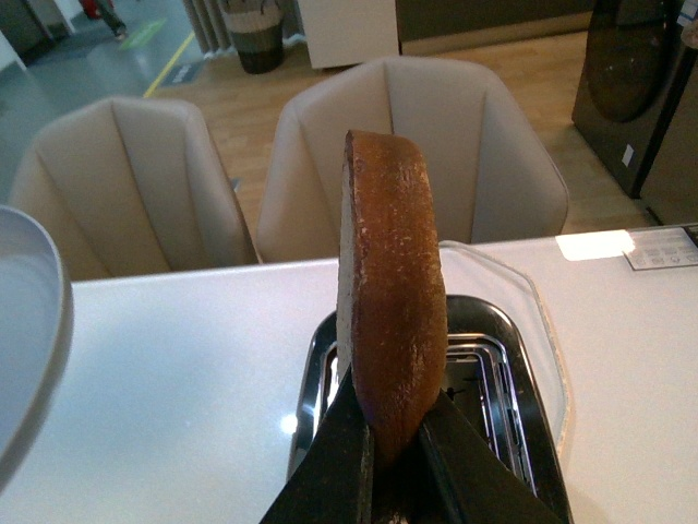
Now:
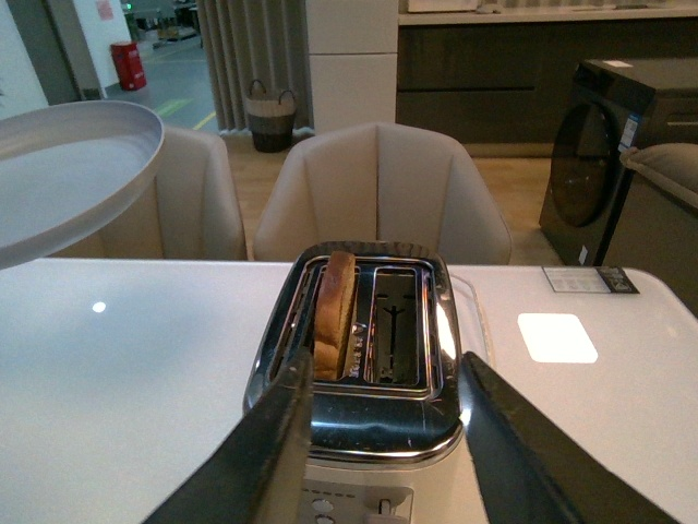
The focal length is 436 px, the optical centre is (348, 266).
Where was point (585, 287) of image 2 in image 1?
[672, 259]
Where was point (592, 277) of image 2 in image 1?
[680, 242]
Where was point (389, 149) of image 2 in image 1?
[404, 92]
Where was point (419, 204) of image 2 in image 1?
[447, 158]
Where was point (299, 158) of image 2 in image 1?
[293, 122]
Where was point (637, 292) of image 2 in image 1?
out of view
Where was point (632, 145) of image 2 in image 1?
[695, 17]
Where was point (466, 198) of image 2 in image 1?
[507, 146]
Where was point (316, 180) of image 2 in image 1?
[319, 147]
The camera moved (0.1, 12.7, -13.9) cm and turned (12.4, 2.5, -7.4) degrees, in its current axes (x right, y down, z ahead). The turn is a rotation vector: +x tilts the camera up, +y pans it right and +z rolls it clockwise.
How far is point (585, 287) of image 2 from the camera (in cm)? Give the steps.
Same point in image 1: (672, 259)
Lens distortion: small
With the camera's turn undone = (672, 259) rotated by (-12.4, -2.5, 7.4) degrees = (645, 394)
Disparity in y = 394 - 287 = 107 px
Pixels from centre = 394 - 266 = 128 px
Depth = (focal length · move down - pixels from centre · move ahead) / disparity = (436 · 12.7 - 128 · (-13.9)) / 107 = (5537.2 - (-1779.2)) / 107 = 7316.4 / 107 = 68.4 cm
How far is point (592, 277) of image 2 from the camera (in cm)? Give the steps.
Same point in image 1: (680, 242)
Lens distortion: small
With the camera's turn undone = (680, 242) rotated by (-12.4, -2.5, 7.4) degrees = (652, 378)
Disparity in y = 378 - 277 = 101 px
Pixels from centre = 378 - 266 = 112 px
Depth = (focal length · move down - pixels from centre · move ahead) / disparity = (436 · 12.7 - 112 · (-13.9)) / 101 = (5537.2 - (-1556.8)) / 101 = 7094 / 101 = 70.2 cm
